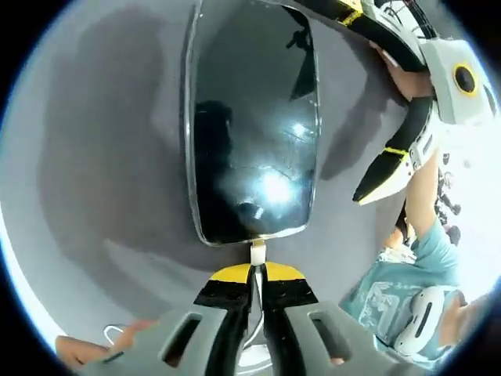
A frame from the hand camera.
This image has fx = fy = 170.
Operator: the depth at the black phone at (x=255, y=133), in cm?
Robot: 7.4 centimeters
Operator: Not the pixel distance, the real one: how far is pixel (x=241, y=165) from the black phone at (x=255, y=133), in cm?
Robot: 1.6 centimeters
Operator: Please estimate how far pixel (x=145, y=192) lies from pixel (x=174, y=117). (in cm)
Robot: 3.7 centimeters
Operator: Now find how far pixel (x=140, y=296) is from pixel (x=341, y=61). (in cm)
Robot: 21.9 centimeters
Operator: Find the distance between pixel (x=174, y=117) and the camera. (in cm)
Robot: 6.2 centimeters
